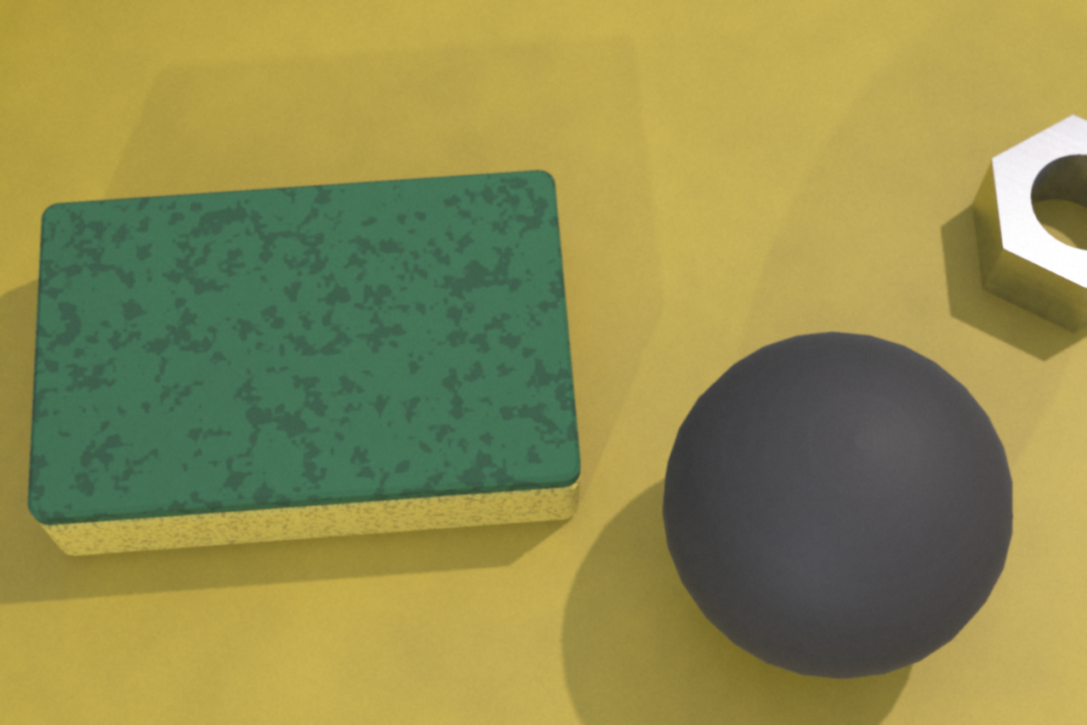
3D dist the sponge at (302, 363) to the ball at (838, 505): 12 centimetres
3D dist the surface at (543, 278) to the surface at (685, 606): 7 centimetres
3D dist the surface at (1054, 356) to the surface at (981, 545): 9 centimetres
